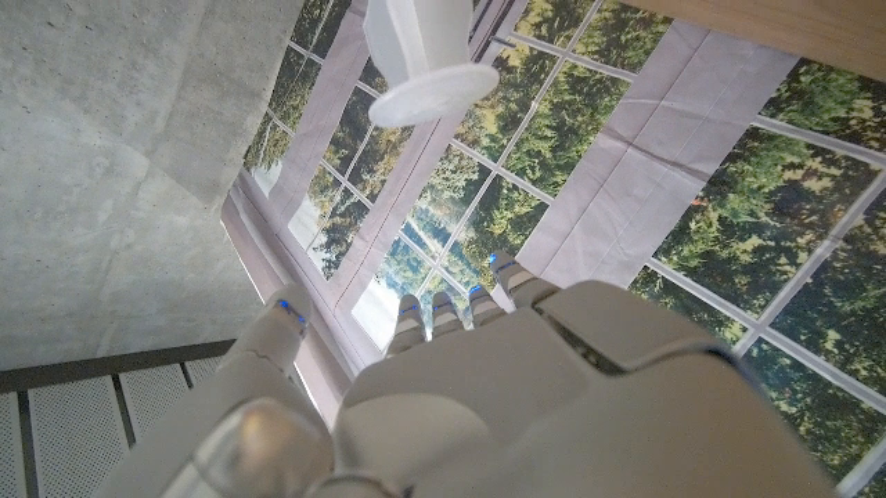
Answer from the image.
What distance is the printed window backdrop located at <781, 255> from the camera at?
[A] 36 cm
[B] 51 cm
[A] 36 cm
